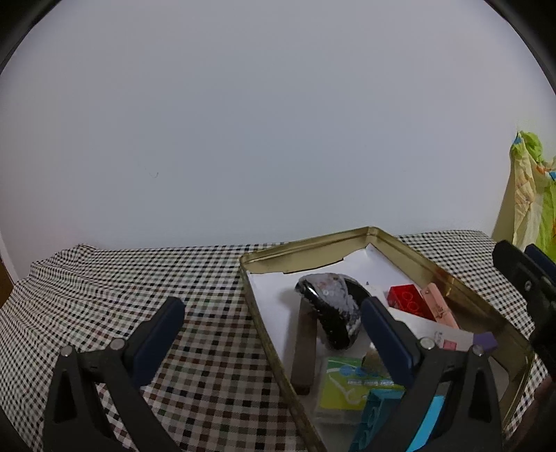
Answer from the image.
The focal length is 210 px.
How far apart are the point at column 216, row 306 and the point at column 232, row 389 in real space, point to point? No need to be exact. Write numbers in words.
Ten centimetres
What's the depth to the stone located at column 330, row 306? No need to be exact. Write numbers in words.
Fifteen centimetres
Guess how far the point at column 217, row 330 is from the lens. No need to be exact. Write numbers in words.
Nineteen centimetres
